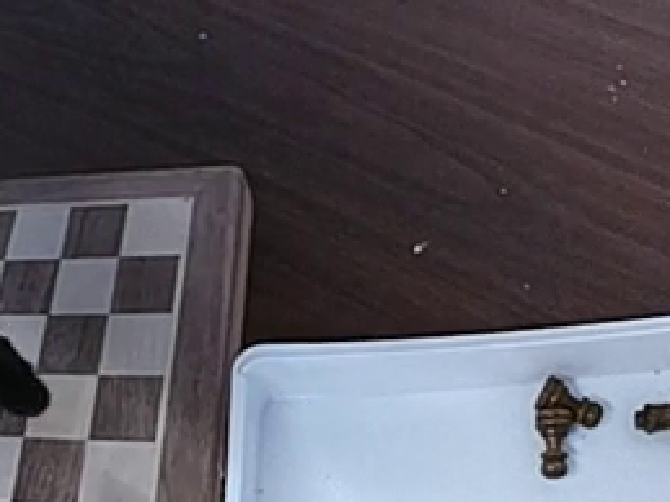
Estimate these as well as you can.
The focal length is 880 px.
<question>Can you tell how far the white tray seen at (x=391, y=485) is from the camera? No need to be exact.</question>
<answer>0.35 meters or so.</answer>
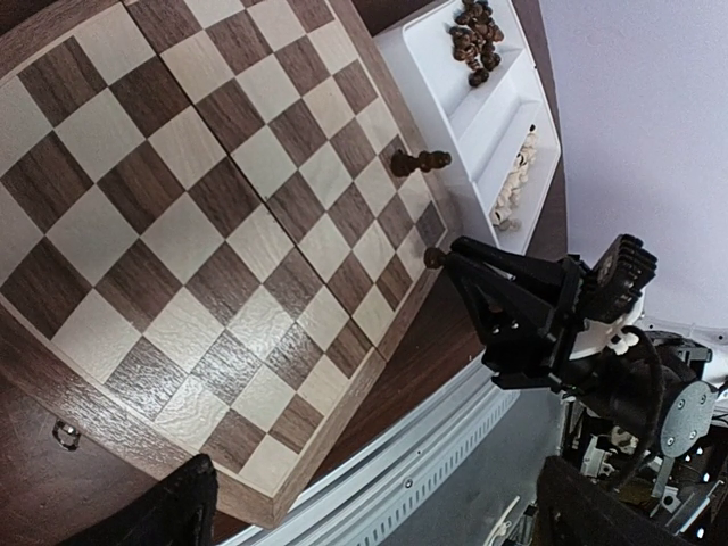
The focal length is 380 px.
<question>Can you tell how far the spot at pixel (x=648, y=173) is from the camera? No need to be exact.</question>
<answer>0.59 meters or so.</answer>
